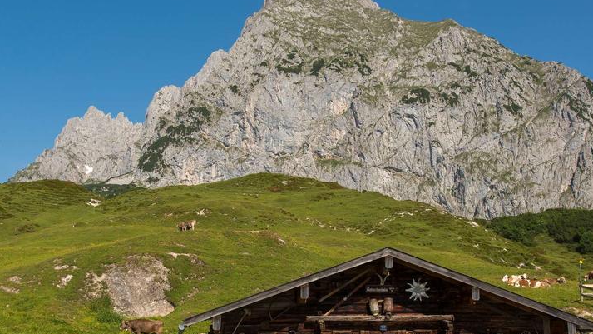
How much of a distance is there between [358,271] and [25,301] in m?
29.4

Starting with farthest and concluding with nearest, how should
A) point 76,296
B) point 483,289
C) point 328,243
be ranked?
1. point 328,243
2. point 76,296
3. point 483,289

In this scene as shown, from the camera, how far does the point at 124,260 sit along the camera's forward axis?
51.3 metres

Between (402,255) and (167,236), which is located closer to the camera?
(402,255)

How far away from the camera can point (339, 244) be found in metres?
76.5

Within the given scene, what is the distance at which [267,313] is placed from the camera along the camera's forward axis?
1081 inches

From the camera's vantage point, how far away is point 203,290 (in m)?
51.3

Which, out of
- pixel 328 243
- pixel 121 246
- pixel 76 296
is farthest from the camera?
pixel 328 243

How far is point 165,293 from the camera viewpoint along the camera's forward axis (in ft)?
164

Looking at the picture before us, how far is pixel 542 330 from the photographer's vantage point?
27.6m

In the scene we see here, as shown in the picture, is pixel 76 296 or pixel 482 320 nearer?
pixel 482 320

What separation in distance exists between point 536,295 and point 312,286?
2680cm

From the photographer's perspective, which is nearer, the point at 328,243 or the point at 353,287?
the point at 353,287

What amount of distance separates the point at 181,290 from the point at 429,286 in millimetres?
28092

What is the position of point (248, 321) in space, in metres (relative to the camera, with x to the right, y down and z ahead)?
(-2.26, 7.17, 27.33)

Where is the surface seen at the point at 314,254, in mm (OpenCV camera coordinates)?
(1828, 9385, 63922)

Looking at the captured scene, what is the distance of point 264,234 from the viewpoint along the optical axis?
66.3 metres

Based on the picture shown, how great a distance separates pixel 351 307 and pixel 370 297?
0.99m

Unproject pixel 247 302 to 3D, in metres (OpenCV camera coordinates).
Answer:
(-2.22, 6.07, 26.41)

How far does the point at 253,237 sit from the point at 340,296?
3768cm

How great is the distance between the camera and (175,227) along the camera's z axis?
244 ft

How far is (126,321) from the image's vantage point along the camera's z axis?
41542 millimetres

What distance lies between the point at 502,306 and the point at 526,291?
77.9ft
